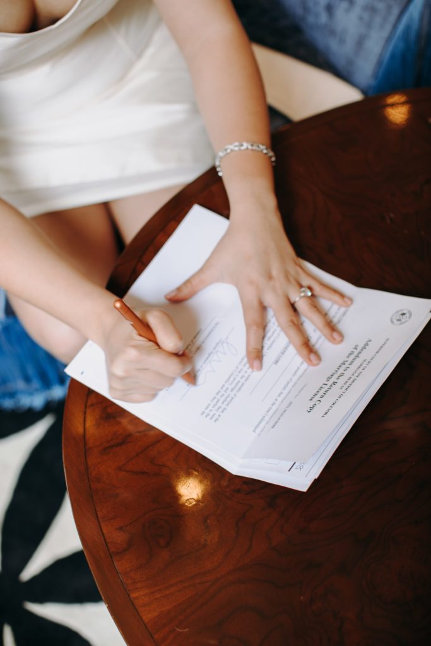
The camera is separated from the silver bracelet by 931mm.
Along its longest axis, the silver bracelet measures 62mm.
